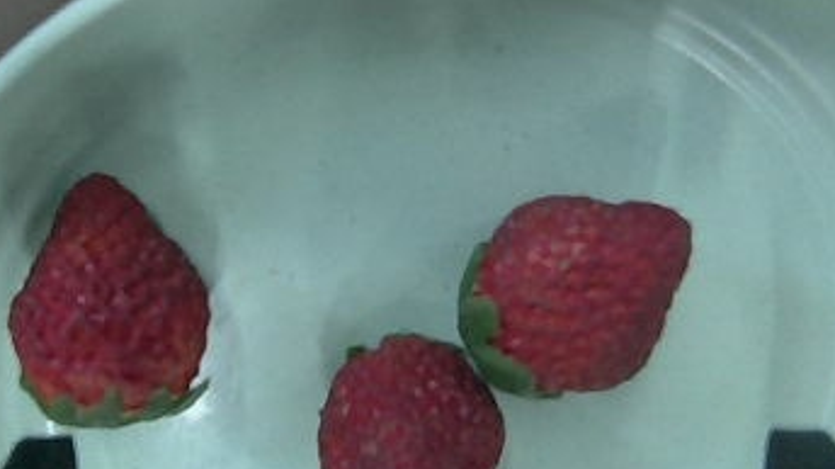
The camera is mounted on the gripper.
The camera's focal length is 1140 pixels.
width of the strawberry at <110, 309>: 2.9 centimetres
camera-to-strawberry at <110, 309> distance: 16.9 centimetres
